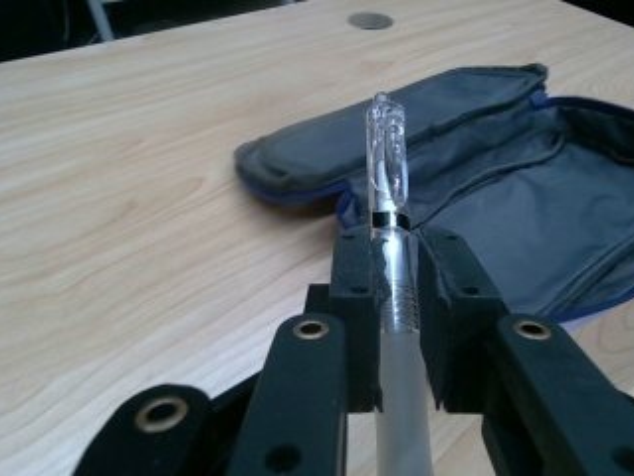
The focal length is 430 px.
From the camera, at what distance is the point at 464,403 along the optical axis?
0.258ft

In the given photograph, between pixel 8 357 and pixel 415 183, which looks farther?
pixel 415 183

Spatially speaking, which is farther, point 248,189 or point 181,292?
point 248,189

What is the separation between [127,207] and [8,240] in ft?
0.20

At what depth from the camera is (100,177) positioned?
0.28m

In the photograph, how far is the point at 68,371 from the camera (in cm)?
19.5

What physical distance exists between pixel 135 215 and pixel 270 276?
0.09m

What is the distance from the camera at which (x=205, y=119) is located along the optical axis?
12.98 inches

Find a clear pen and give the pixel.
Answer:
(387, 169)

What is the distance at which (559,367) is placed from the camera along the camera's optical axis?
0.06 metres

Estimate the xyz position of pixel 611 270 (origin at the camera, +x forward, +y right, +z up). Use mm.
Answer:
(202, 147, -16)

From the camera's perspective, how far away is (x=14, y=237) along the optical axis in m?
0.25

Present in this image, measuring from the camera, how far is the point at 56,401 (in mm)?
186

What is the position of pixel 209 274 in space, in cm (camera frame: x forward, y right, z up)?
(23.0, -5.6, -1.9)

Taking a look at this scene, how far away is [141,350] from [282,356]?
0.16 metres

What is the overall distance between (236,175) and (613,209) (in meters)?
0.23

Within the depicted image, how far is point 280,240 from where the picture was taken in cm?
24.5

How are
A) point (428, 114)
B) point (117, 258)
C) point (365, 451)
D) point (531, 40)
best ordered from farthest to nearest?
point (531, 40) → point (428, 114) → point (117, 258) → point (365, 451)
